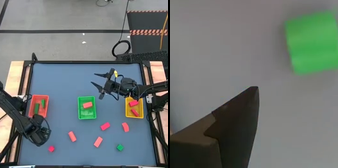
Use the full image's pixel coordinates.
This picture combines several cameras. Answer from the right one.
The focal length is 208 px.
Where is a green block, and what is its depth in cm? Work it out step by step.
Position in the image: (313, 42)
Opposite edges: (308, 14), (319, 71)
Apparent size = √((319 - 308)² + (71 - 14)²) = 58 px
Actual size ≈ 3.9 cm
Depth = focal length · actual size / apparent size = 208 · 3.9 / 58 = 14.0 cm
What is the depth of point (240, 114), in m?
0.07
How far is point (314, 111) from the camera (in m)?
0.17
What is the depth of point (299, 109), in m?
0.17
